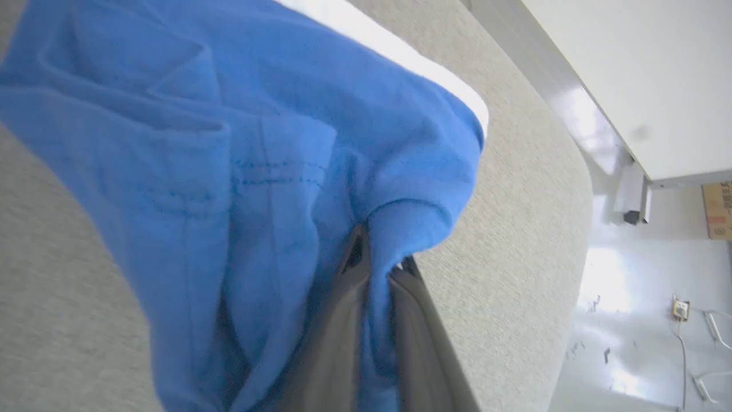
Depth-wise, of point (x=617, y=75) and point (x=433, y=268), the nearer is point (x=433, y=268).
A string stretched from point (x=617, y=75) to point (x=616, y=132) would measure 29.7 cm.
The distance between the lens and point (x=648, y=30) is 68.3 cm.
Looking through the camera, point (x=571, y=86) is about 92.3 cm away.
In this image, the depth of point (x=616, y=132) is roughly 102.3 cm.
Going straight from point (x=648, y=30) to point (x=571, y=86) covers 24.9 cm.
